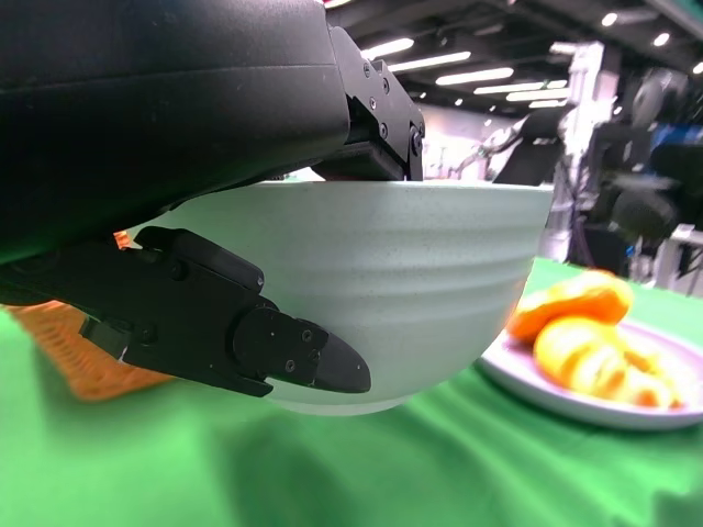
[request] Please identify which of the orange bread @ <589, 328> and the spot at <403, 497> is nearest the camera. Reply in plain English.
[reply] Depth-wise, of the orange bread @ <589, 328> and the spot at <403, 497>, the nearer is the spot at <403, 497>.
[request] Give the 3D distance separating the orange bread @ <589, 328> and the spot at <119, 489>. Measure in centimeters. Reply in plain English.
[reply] As the crow flies, the orange bread @ <589, 328> to the spot at <119, 489> is 33.3 centimeters.
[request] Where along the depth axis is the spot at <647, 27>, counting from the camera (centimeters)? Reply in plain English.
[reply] From where the picture was taken, the spot at <647, 27> is about 509.6 centimeters away.
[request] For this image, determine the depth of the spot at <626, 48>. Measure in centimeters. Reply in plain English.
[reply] Looking through the camera, the spot at <626, 48> is about 529.5 centimeters away.
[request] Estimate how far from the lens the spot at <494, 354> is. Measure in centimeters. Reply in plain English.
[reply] The spot at <494, 354> appears at a camera distance of 39.3 centimeters.
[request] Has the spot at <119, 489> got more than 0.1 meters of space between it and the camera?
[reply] yep
